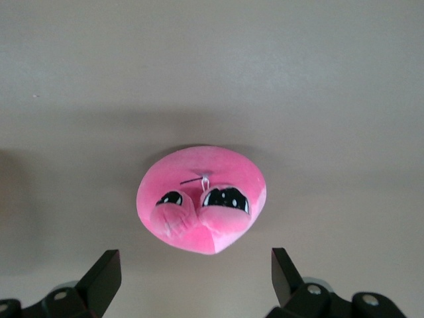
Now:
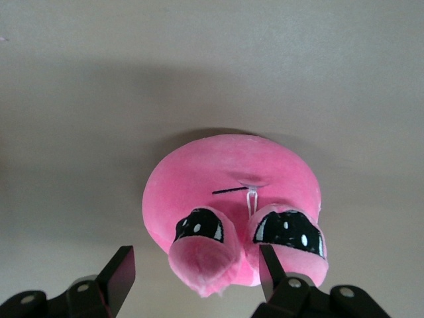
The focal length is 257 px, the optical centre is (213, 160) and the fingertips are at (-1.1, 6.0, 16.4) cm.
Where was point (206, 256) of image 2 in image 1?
[170, 212]
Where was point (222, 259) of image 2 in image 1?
[179, 214]
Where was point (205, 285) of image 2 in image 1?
[169, 229]
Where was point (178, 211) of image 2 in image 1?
[158, 199]
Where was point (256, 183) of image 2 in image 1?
[209, 174]
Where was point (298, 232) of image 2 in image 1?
[230, 198]
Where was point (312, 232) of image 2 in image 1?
[240, 198]
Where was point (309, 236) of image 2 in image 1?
[238, 200]
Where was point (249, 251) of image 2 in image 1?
[199, 212]
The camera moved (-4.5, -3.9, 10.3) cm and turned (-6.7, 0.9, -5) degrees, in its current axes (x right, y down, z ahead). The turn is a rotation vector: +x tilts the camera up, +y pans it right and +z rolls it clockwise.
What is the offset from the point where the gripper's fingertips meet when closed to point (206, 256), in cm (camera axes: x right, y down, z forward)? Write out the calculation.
In image 1: (170, 212)
Lens distortion: small
Corrected for the turn = (170, 212) rotated by (6.7, -0.9, 5) degrees = (164, 177)
Disparity in y = 177 − 256 = -79 px
Pixels from centre = 177 − 160 = 17 px
Depth = (focal length × move down − pixels from centre × move ahead) ÷ disparity = (257 × (-3.9) − 17 × 10.3) ÷ (-79) = (-1002.3 − 175.1) ÷ (-79) = -1177.4 ÷ (-79) = 14.9 cm
Right of the camera = (x − centre x) × depth ÷ focal length = (206 − 213) × 14.9 ÷ 257 = -0.4 cm
Down from the camera = (y − centre y) × depth ÷ focal length = (256 − 160) × 14.9 ÷ 257 = 5.6 cm
Offset = (right, down, depth) − fingertips = (-0.4, 5.6, 14.9) − (-1.1, 6.0, 16.4) = (0.7, -0.4, -1.5) cm
Between the fingers? yes
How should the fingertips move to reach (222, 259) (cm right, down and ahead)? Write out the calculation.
In image 1: (179, 214)
Lens distortion: small
Corrected for the turn = (179, 214) rotated by (6.7, -0.9, 5) degrees = (172, 180)
Disparity in y = 180 − 259 = -79 px
Pixels from centre = 180 − 160 = 20 px
Depth = (focal length × move down − pixels from centre × move ahead) ÷ disparity = (257 × (-3.9) − 20 × 10.3) ÷ (-79) = (-1002.3 − 206) ÷ (-79) = -1208.3 ÷ (-79) = 15.3 cm
Right of the camera = (x − centre x) × depth ÷ focal length = (222 − 213) × 15.3 ÷ 257 = 0.5 cm
Down from the camera = (y − centre y) × depth ÷ focal length = (259 − 160) × 15.3 ÷ 257 = 5.9 cm
Offset = (right, down, depth) − fingertips = (0.5, 5.9, 15.3) − (-1.1, 6.0, 16.4) = (1.6, -0.1, -1.1) cm
Between the fingers? yes
